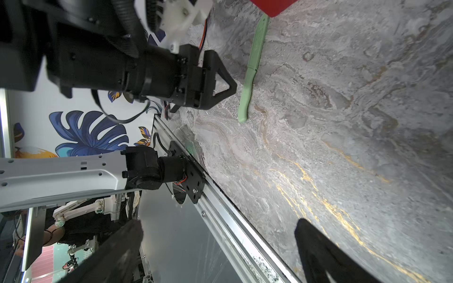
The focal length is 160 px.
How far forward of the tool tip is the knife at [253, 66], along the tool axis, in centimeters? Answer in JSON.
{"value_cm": 22.6}
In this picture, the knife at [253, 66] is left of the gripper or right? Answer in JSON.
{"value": "right"}
